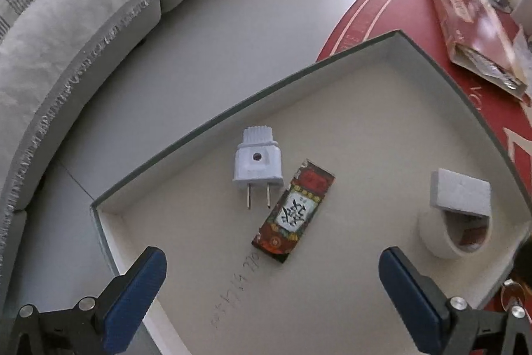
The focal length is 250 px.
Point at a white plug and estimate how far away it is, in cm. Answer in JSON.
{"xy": [258, 164], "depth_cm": 15.9}
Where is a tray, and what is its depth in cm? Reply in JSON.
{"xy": [299, 343], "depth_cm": 14.0}
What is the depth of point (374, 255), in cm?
15.4
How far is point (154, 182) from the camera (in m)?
0.172
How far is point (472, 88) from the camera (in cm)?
19.4
